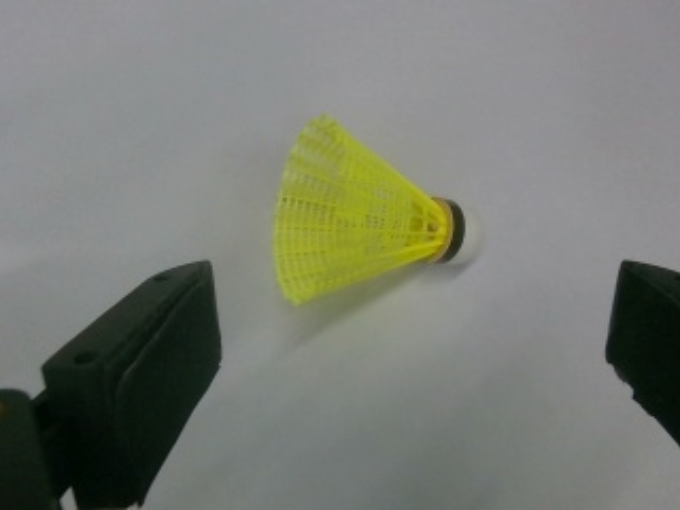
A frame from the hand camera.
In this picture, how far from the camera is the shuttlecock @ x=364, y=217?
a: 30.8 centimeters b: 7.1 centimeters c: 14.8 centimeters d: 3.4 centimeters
c: 14.8 centimeters
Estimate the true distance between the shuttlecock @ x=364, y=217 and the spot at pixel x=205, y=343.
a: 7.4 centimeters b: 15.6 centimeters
a: 7.4 centimeters
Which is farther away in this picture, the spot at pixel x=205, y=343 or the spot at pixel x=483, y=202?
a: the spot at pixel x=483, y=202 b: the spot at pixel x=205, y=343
a: the spot at pixel x=483, y=202
